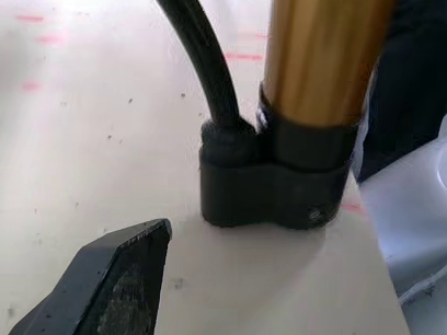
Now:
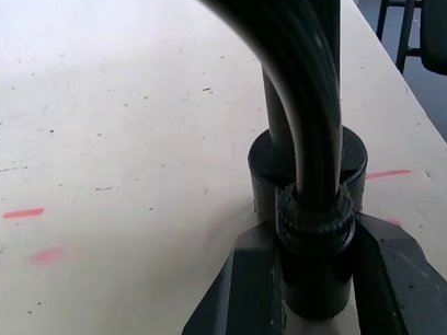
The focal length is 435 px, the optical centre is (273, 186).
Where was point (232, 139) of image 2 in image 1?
hidden
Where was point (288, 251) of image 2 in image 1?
on the gripper
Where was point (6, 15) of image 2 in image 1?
out of view
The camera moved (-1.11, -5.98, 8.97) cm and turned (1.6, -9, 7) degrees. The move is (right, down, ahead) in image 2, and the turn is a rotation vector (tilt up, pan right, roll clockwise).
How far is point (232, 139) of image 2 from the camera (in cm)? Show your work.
Same point in image 1: hidden, so can't triangulate
Depth: about 13.8 cm
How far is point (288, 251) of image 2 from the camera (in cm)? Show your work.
Same point in image 1: it moves with the camera, so can't triangulate
Depth: about 8.4 cm
